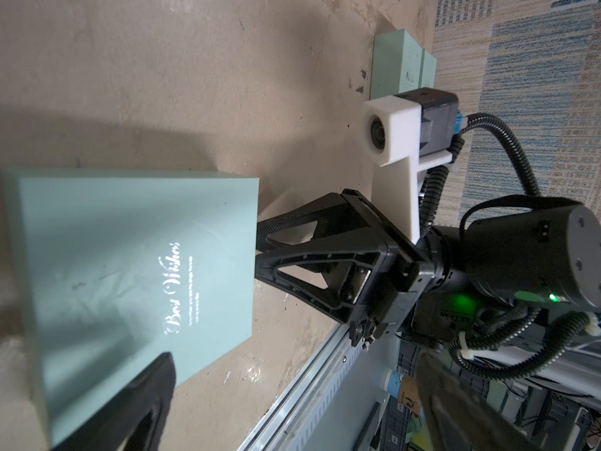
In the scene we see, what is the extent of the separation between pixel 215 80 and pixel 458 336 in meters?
0.245

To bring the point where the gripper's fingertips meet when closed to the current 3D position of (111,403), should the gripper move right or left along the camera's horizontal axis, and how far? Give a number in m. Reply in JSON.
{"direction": "left", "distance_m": 0.049}

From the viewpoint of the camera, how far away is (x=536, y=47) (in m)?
0.457

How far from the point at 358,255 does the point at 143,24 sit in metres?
0.153

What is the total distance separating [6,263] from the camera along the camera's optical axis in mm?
88

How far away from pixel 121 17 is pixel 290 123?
0.377 ft

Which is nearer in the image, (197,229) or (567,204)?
(197,229)

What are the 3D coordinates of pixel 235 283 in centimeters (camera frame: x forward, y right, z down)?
(13.2, -3.4, 2.8)

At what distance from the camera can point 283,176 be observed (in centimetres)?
20.0

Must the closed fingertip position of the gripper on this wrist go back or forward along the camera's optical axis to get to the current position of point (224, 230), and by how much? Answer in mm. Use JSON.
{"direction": "forward", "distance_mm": 24}

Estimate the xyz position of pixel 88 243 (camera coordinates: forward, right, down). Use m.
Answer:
(0.079, -0.067, 0.005)

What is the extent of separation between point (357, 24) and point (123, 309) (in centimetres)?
29.3

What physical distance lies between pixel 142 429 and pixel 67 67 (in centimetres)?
11.9

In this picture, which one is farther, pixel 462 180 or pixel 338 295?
pixel 462 180

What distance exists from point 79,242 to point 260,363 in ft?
0.613

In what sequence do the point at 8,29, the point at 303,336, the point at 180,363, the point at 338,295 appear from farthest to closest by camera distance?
1. the point at 303,336
2. the point at 338,295
3. the point at 180,363
4. the point at 8,29

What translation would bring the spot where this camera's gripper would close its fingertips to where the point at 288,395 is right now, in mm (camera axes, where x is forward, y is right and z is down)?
(186, -12, 127)

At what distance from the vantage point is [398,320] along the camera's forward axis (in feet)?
0.582

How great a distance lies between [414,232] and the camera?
0.546 feet

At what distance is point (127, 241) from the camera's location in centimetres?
8.7

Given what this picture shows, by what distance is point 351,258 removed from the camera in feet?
0.514

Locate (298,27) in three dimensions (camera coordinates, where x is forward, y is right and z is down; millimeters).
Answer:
(181, -1, -136)

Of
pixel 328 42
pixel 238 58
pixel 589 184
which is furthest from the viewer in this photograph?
pixel 589 184

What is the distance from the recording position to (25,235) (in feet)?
0.223

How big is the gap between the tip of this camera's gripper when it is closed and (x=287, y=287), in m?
0.073

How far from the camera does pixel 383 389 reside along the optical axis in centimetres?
71.6

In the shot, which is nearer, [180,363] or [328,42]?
[180,363]
